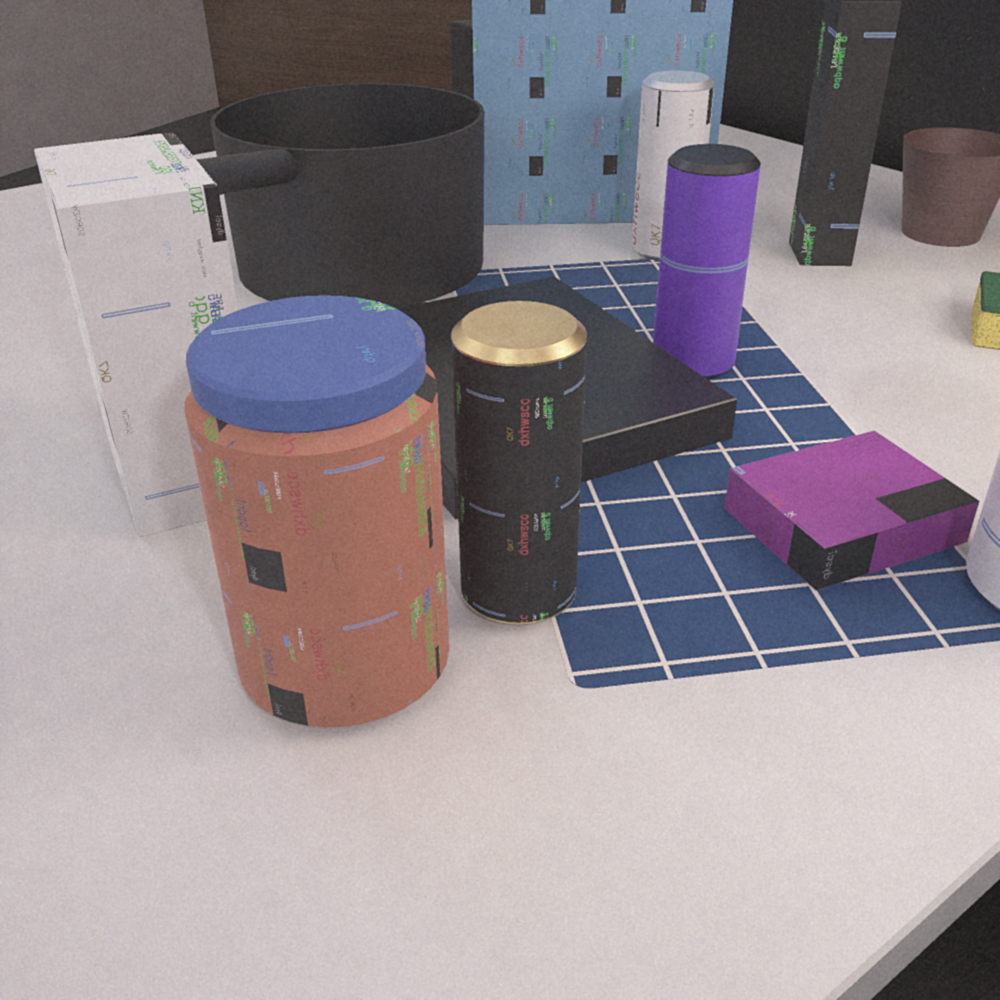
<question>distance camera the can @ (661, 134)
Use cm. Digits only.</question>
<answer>76.5</answer>
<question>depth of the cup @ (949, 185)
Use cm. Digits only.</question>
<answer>81.0</answer>
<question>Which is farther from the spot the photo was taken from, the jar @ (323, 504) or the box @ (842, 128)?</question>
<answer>box</answer>
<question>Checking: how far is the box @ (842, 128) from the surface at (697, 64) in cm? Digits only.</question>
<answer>14.2</answer>
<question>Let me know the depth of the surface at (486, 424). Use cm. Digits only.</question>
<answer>39.9</answer>
